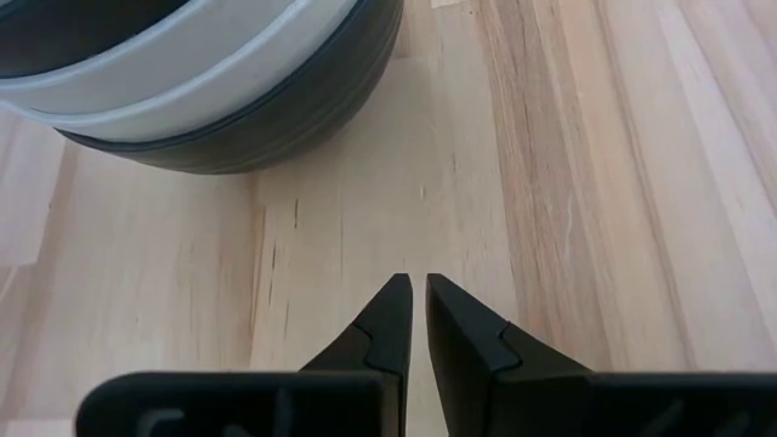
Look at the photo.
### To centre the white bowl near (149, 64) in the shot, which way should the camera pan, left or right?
Left.

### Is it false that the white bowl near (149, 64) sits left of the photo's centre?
No.

